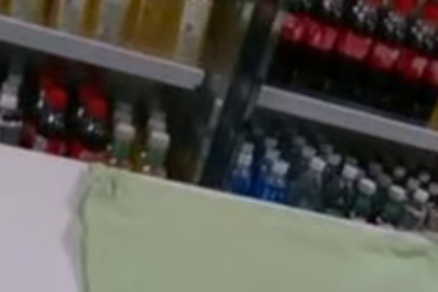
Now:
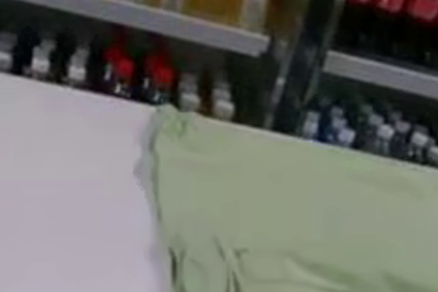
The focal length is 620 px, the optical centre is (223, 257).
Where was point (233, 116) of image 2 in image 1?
[167, 151]
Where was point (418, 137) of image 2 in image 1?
[348, 169]
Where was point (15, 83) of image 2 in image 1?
out of view
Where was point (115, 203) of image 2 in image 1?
[41, 278]
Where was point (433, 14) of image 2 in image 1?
[362, 52]
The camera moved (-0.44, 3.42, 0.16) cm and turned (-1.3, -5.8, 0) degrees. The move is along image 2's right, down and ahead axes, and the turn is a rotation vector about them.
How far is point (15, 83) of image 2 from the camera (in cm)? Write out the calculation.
Match in image 1: out of view, so can't triangulate
Depth ≈ 44.8 cm
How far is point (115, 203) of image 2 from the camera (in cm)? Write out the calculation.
Match in image 1: (41, 278)
Lens distortion: small
With the camera's turn undone = (41, 278) rotated by (1.3, 5.8, 0) degrees = (107, 264)
Parallax in y = 264 - 203 = 61 px
Pixels from centre = 264 - 257 = 7 px
Depth = (focal length × move down - pixels from centre × move ahead) / parallax = (620 × 3.42 - 7 × 0.16) / 61 = (2120.4 - 1.12) / 61 = 2119.28 / 61 = 34.7 cm
